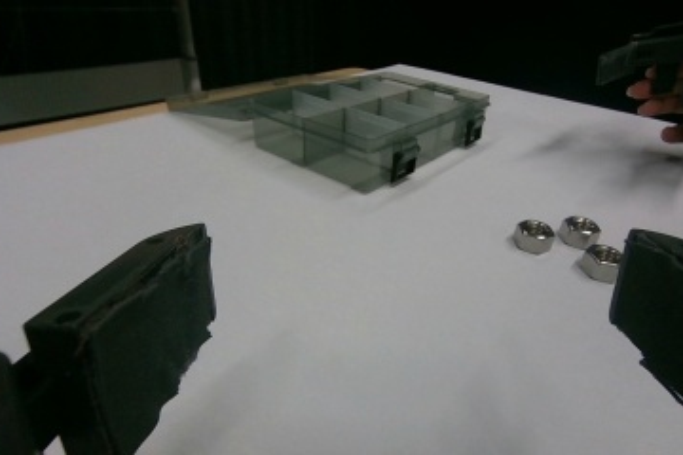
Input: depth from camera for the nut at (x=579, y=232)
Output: 25.7 centimetres
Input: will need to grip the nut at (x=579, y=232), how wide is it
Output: 2.3 centimetres
